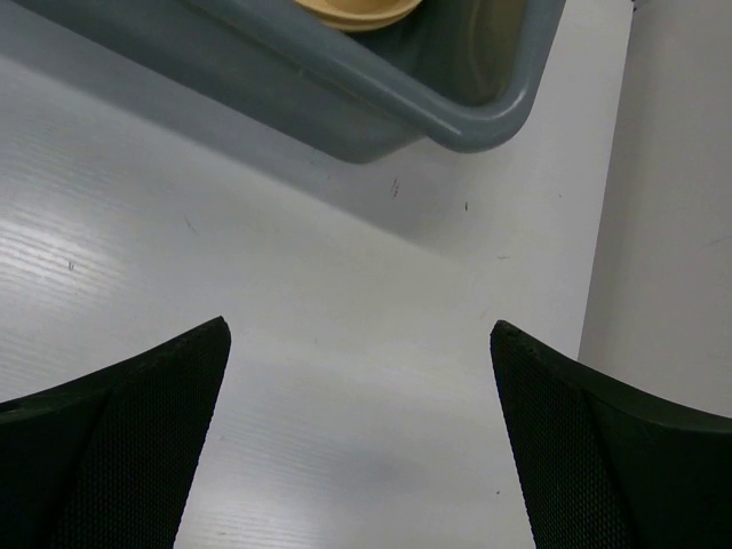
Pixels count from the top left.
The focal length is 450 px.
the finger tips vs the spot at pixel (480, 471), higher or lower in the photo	Higher.
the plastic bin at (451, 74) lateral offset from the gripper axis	2.2 in to the right.
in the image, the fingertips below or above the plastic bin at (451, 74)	Below.
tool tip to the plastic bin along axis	8.9 in.
